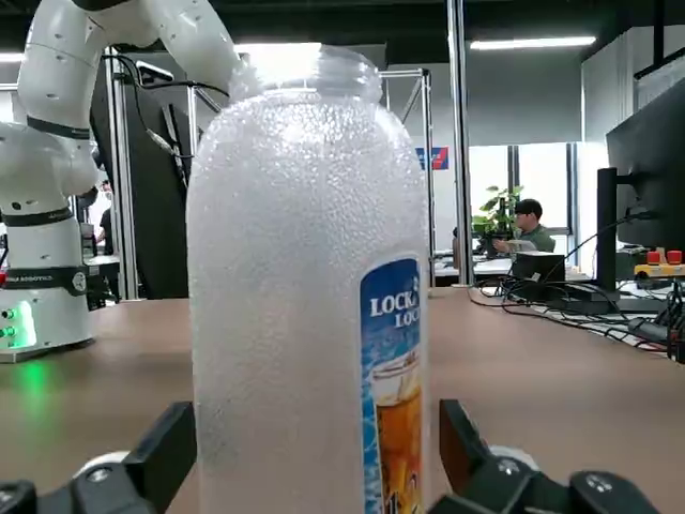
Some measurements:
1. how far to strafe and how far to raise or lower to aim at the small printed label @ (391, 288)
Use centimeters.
2.3 to the right and 4.9 up
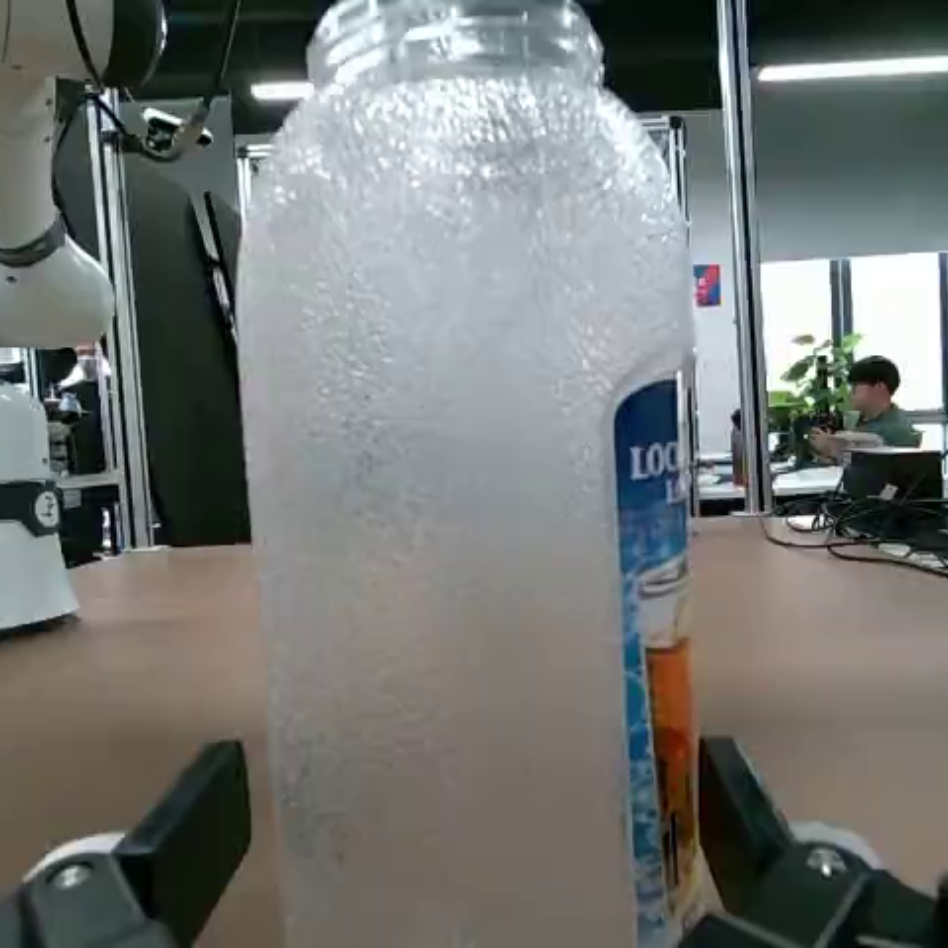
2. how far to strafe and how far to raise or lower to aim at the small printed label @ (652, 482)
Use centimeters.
3.0 to the right and 5.7 up
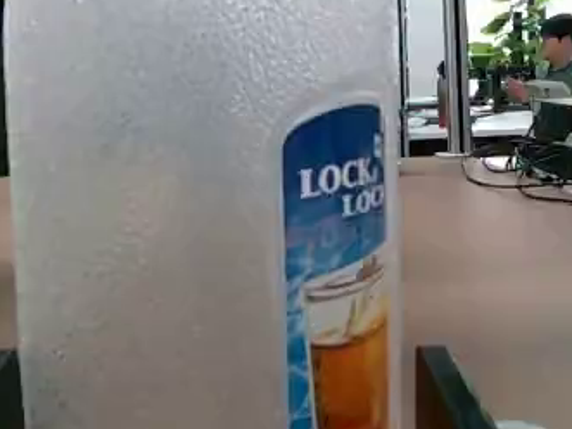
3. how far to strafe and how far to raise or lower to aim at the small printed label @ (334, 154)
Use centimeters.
2.2 to the right and 5.1 up
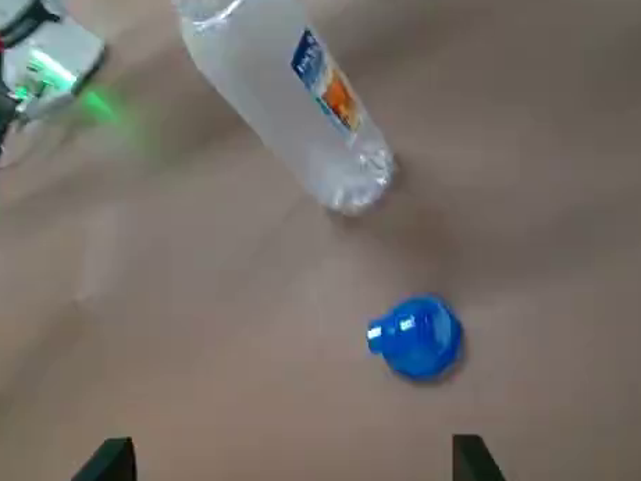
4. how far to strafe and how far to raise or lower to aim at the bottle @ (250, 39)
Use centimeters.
4.6 to the left and 17.4 up
